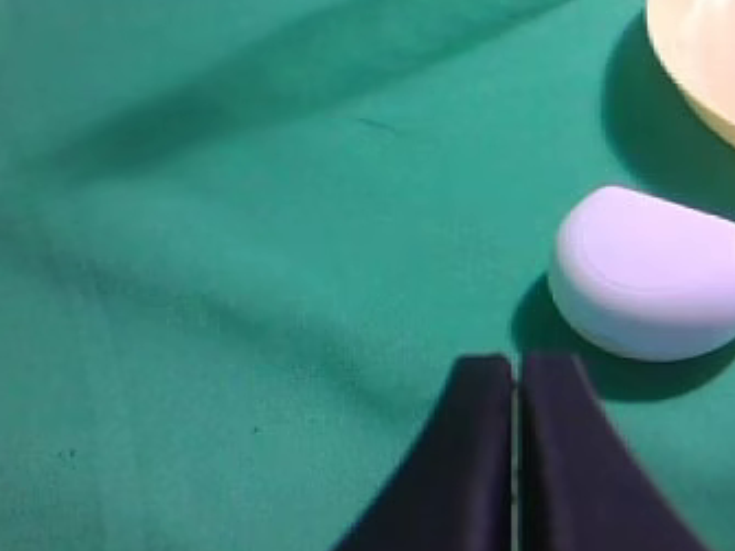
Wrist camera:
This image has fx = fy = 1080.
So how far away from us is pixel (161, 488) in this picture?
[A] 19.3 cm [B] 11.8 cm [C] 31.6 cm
[C]
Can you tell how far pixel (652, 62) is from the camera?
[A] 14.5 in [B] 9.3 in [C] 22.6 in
[A]
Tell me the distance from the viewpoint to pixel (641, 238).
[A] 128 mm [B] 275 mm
[B]
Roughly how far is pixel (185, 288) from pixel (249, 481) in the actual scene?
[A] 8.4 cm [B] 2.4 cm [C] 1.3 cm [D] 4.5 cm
[A]
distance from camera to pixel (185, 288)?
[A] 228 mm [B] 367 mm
[B]
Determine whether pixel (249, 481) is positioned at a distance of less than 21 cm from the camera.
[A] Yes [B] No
[B]
